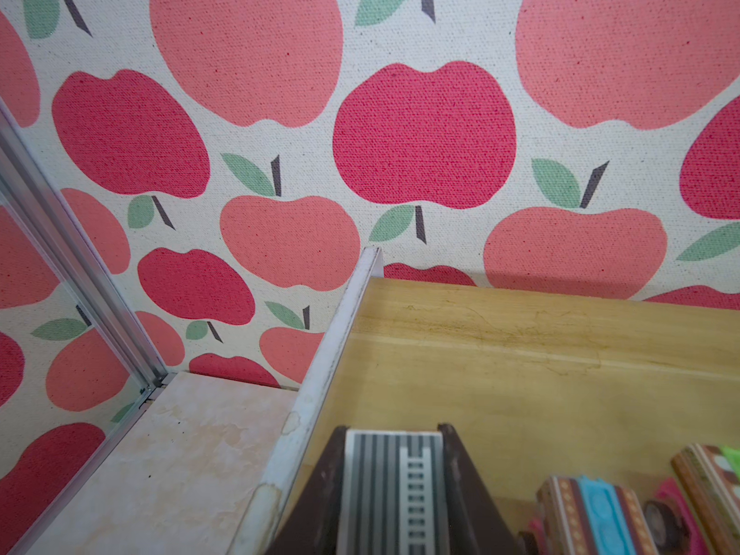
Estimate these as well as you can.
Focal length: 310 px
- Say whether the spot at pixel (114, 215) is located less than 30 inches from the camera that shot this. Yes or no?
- Yes.
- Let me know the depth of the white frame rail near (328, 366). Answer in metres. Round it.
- Its depth is about 0.14 metres.
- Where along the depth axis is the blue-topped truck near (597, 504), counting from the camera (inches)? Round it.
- Roughly 3 inches.
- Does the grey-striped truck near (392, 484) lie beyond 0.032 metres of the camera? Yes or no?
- Yes.
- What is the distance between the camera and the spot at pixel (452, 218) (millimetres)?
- The depth is 346 millimetres.
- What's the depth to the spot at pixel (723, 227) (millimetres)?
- Maybe 283 millimetres.
